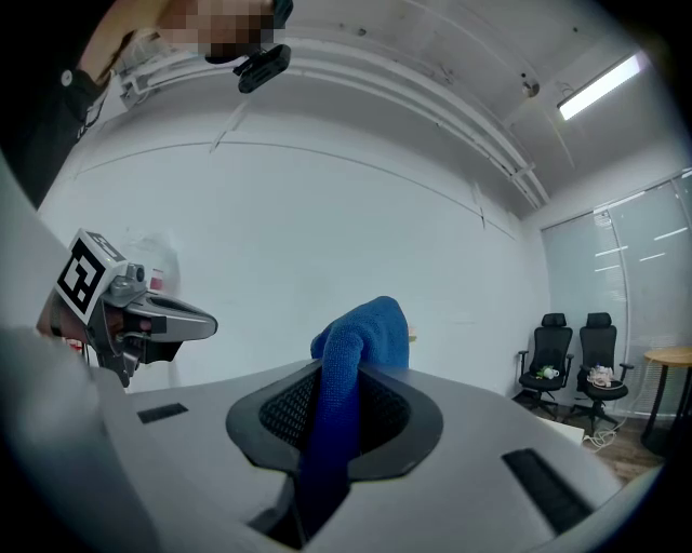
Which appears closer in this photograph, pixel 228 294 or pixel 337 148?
pixel 228 294

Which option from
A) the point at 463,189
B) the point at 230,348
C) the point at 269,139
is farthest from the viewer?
the point at 463,189

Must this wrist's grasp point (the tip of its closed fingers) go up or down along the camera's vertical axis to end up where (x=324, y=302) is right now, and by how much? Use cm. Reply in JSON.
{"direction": "down", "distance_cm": 9.3}

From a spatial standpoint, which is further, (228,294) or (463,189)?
(463,189)

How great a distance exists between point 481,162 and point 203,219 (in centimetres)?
308.2

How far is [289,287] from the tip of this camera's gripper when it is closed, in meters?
0.784

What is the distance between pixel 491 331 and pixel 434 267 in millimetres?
908

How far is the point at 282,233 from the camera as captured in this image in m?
0.864

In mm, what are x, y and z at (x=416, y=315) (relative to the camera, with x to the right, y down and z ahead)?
(460, 259, 990)

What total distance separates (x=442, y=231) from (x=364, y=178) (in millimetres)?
722

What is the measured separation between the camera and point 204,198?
77.4 cm

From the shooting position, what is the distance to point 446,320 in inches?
41.02

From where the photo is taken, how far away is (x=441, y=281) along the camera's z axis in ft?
3.528

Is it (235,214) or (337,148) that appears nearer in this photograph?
(235,214)

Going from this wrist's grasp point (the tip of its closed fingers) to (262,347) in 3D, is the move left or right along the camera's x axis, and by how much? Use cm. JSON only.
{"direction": "left", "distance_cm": 43.0}

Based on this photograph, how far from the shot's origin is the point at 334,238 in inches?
36.64

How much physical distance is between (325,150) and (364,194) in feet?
1.501

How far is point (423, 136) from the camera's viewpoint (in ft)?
4.353

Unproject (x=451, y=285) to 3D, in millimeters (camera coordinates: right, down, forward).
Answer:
(790, 72, 1094)

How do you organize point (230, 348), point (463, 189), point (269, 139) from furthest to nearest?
1. point (463, 189)
2. point (269, 139)
3. point (230, 348)

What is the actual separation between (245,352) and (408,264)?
3.579ft

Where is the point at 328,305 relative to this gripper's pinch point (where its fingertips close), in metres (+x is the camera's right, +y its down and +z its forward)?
(-0.090, 0.105, 0.762)

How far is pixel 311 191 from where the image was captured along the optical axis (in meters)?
0.938

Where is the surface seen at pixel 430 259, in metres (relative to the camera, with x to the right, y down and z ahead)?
(0.604, -0.116, 1.078)

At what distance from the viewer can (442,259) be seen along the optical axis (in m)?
1.106

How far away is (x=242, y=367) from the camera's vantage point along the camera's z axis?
71.0 centimetres

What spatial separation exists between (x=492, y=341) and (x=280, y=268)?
73.20 inches
